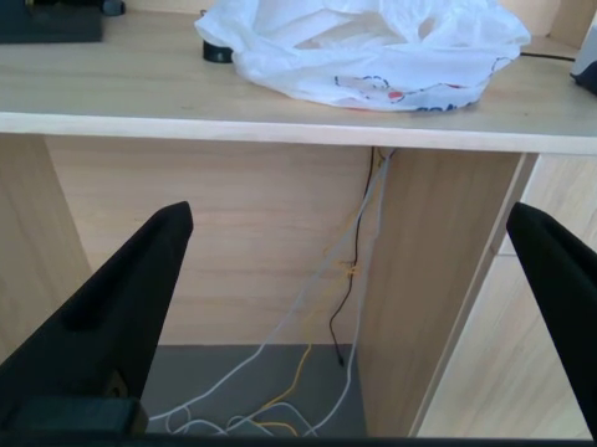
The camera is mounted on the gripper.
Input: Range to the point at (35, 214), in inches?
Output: about 34.5 in
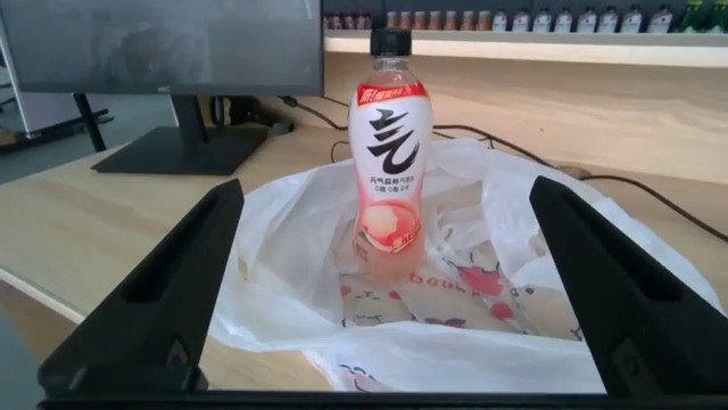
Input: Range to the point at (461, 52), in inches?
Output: about 18.0 in
